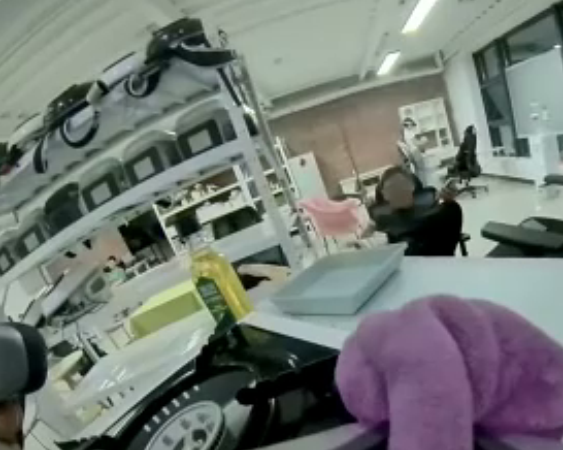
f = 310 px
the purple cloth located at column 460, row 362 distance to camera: 7.3 cm
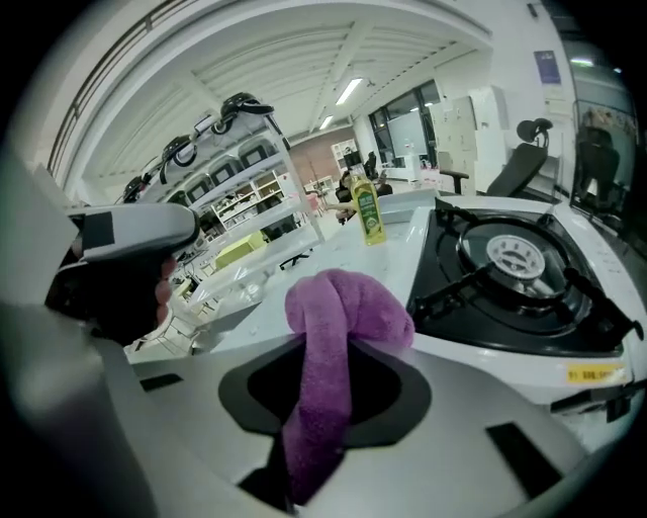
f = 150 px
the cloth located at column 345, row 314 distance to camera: 9.6 cm
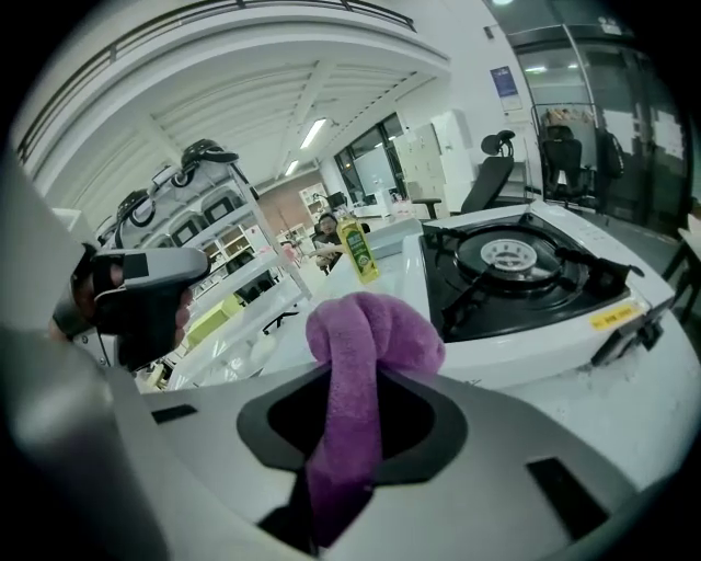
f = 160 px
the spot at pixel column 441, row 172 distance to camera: 231.9 cm
